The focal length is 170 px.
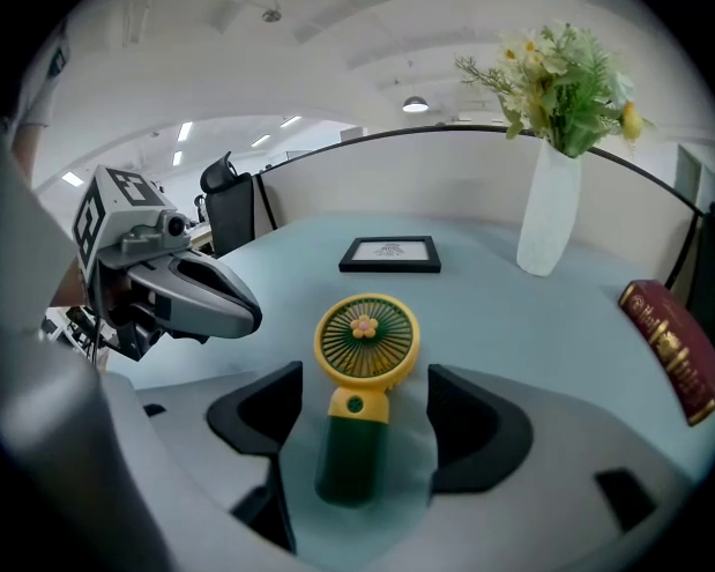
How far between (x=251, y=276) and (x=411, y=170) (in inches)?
19.27

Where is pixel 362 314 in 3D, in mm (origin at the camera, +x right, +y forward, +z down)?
(4, 134, 22)

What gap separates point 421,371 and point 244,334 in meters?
0.141

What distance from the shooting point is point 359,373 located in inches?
4.04

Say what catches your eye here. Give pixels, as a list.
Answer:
- handle (349, 453)

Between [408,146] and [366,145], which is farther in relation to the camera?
[366,145]

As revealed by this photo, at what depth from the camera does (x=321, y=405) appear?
0.118 meters

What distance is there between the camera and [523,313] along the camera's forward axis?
149mm

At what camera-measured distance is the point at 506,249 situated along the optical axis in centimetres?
26.3

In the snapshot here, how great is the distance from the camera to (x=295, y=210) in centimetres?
78.4

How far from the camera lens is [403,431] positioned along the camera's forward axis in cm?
9.5

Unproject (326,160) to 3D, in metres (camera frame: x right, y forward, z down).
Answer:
(-0.116, 0.543, -0.455)

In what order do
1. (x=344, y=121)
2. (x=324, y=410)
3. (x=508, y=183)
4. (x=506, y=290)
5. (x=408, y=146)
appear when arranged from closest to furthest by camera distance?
(x=324, y=410)
(x=506, y=290)
(x=508, y=183)
(x=408, y=146)
(x=344, y=121)

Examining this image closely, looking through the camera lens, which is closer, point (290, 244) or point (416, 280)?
point (416, 280)

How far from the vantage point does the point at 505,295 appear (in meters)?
0.176

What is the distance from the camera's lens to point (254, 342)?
17.7 cm

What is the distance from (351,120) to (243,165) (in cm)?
333.0

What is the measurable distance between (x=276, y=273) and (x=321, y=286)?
0.113 metres
